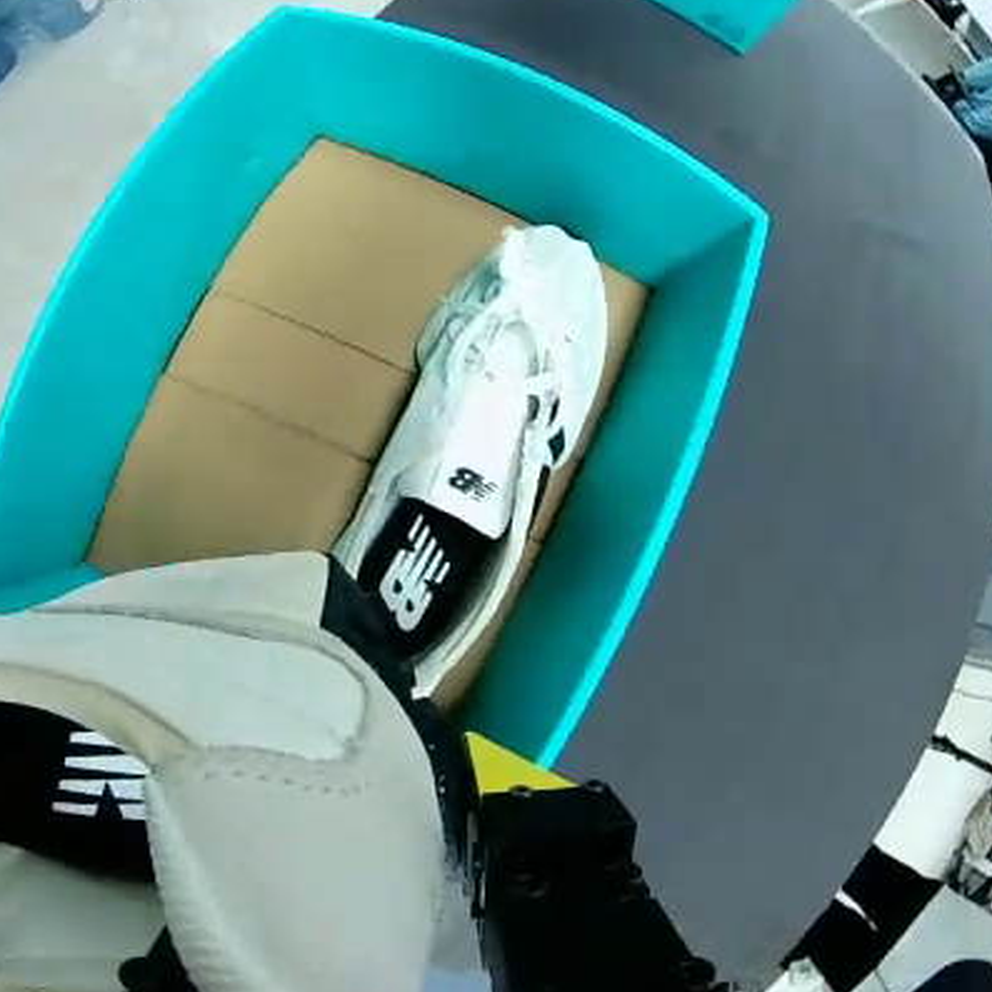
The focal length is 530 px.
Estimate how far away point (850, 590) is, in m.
0.373
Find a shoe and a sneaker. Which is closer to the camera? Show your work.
Shoe: pixel (151, 735), depth ≈ 6.2 cm
Sneaker: pixel (510, 348), depth ≈ 23.4 cm
Comparison: 6.2 < 23.4
Answer: shoe
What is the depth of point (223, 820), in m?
0.055
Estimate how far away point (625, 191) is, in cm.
24.4
